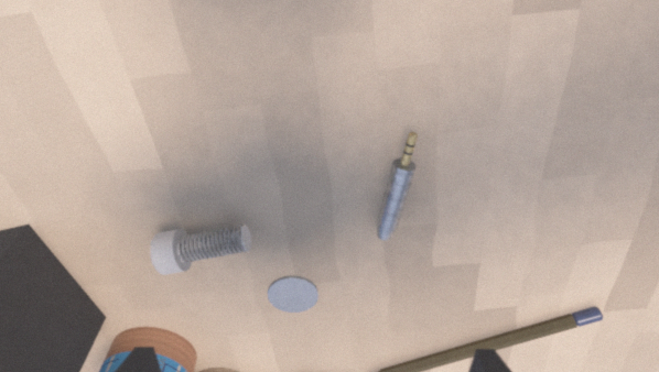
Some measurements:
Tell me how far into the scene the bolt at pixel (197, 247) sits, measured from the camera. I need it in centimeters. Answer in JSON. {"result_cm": 18.7}
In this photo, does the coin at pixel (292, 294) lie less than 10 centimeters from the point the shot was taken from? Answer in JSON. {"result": false}
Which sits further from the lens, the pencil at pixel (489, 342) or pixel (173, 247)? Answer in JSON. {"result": "pencil at pixel (489, 342)"}
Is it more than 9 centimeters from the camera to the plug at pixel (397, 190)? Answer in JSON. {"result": true}
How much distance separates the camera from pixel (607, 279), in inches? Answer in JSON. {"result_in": 8.7}
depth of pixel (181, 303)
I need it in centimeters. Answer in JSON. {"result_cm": 22.7}
